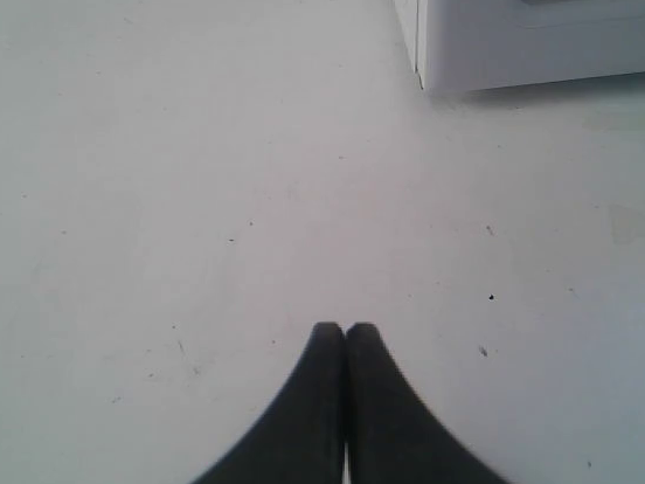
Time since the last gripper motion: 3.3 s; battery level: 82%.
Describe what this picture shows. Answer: A pale surface scattered with small dark specks and marks, with part of a light grey boxy object at the top right and dark gripper fingers at the bottom.
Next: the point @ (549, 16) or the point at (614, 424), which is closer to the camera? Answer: the point at (614, 424)
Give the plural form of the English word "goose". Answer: The plural of "goose" is "geese".
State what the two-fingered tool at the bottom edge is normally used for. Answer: Gripping and picking up objects.
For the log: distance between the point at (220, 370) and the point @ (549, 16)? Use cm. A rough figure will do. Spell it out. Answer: thirty-one centimetres
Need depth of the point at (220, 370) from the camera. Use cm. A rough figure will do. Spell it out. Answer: twenty-eight centimetres
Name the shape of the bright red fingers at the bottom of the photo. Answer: The fingers are black, not red; they taper to blunt tips.
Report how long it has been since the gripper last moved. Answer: It has been 3.3 s since the gripper last moved.
